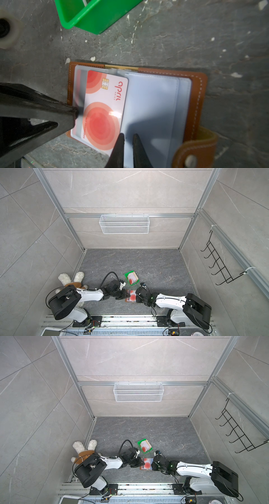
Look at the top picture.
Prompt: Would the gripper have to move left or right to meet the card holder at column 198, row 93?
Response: right

